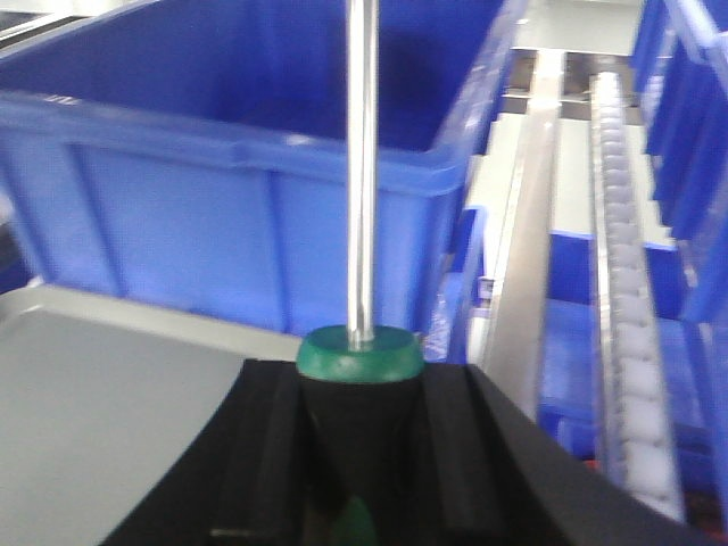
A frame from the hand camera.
How far off is pixel <241, 497> from whoever took this picture? I need it in m. No need to be exact. Answer: That's 0.07 meters.
Guess how far pixel <410, 189> is from the lens. I need it in m. No need to be exact. Answer: 0.29 meters.
I'd like the distance from the camera to pixel <220, 276>. I need it in m. No need to be exact. Answer: Close to 0.40 meters.
Along the viewing direction, how far away is pixel <52, 120>? I need it in m. No need to be exact. Answer: 0.33 meters.
depth of pixel <553, 489>
I need it in m. No need to be exact. Answer: I'd say 0.07 meters.
distance camera pixel <345, 158>
I need it in m. No need to be exact. Answer: The depth is 0.29 meters.
